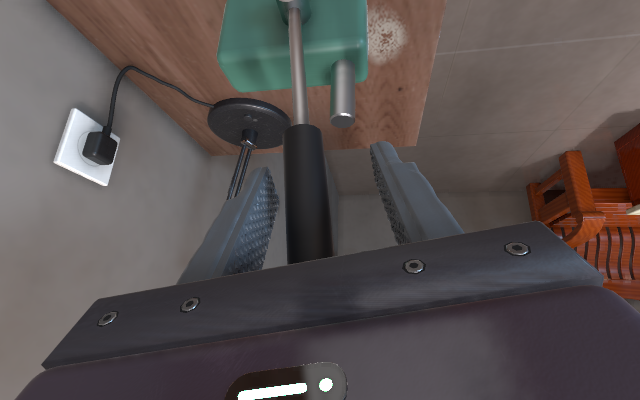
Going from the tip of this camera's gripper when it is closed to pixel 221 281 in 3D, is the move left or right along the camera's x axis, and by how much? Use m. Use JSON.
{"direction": "left", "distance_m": 0.025}

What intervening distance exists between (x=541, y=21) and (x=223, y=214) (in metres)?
1.766

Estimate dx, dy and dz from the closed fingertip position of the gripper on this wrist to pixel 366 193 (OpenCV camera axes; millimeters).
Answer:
(492, -54, 3239)

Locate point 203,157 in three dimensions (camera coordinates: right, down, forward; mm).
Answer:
(-283, -103, 782)

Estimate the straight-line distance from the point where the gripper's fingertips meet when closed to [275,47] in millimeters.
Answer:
108

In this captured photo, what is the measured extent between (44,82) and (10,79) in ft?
0.132

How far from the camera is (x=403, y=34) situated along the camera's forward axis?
439 mm

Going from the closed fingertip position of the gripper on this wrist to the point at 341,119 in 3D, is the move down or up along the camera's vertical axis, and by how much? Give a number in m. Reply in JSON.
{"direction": "up", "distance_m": 0.040}

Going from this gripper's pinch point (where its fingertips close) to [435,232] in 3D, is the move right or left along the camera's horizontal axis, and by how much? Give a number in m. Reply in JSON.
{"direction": "right", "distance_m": 0.032}

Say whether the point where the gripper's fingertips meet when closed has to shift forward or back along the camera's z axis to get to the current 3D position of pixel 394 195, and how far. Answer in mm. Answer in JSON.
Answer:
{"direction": "back", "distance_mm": 66}

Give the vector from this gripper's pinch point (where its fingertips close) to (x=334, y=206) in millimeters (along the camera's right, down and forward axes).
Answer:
(140, 78, 2960)

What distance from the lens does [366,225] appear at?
10.968 ft

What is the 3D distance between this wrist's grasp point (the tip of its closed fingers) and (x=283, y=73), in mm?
107

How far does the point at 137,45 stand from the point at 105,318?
52.3cm

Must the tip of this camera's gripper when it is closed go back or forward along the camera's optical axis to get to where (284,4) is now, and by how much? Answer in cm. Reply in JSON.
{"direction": "forward", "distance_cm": 3.0}

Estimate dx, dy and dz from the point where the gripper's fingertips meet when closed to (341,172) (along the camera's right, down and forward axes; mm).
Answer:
(194, -236, 2753)

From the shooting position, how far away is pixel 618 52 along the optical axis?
152.3 cm

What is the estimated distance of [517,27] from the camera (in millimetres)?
1414

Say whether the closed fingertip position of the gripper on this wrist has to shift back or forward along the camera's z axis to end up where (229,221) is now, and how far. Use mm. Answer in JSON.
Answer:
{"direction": "back", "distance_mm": 56}

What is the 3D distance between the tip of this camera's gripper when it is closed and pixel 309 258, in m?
0.062
